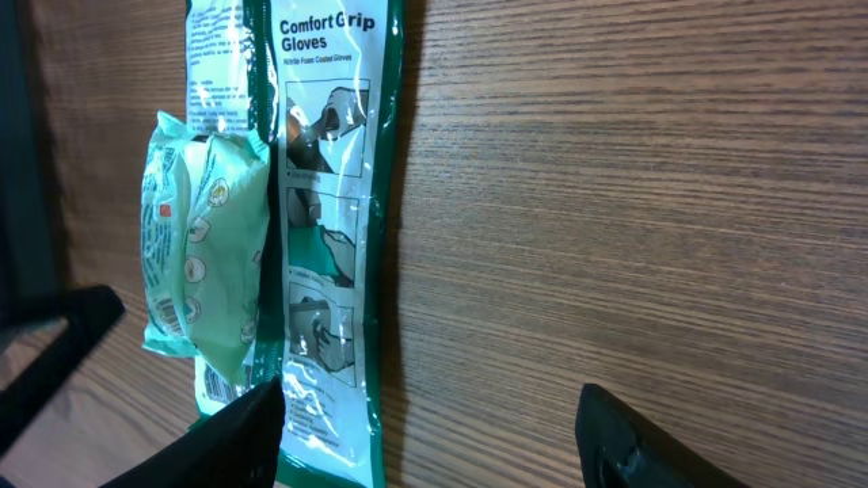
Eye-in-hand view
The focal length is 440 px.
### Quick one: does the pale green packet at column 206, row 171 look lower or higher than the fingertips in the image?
In the image, the pale green packet at column 206, row 171 appears higher than the fingertips.

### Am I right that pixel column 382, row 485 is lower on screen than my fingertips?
Yes.

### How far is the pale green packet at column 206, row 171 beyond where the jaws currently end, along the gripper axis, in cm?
The pale green packet at column 206, row 171: 11.6 cm.

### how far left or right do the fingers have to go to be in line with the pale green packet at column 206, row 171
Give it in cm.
My estimate is 9.9 cm to the left.

